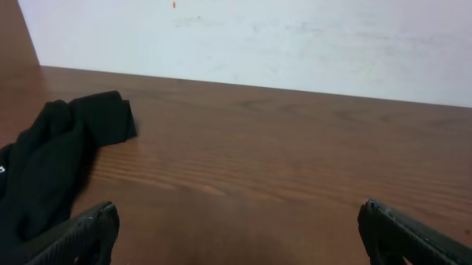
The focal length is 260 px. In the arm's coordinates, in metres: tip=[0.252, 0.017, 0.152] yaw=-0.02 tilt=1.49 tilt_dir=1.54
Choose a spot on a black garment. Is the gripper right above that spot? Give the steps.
Black garment: pixel (35, 169)
Where the gripper would land: below the picture
Gap right in the picture ≈ -0.207 m
Gap up in the picture ≈ 0.141 m
Picture right, in the arm's axes = (cos(yaw), sin(yaw)) = (cos(-0.02), sin(-0.02)) = (1.000, -0.020)
Picture up, in the arm's axes = (-sin(yaw), cos(yaw)) = (0.020, 1.000)
Move = gap right * picture right + gap up * picture up = -0.207 * (1.000, -0.020) + 0.141 * (0.020, 1.000) = (-0.204, 0.145) m
Target = tip + move = (0.252, 0.017) + (-0.204, 0.145) = (0.048, 0.162) m
Distance to move = sqrt((-0.204)^2 + 0.145^2) = 0.250 m
Lined up (within 0.02 m)? 0.250 >= 0.02, so no
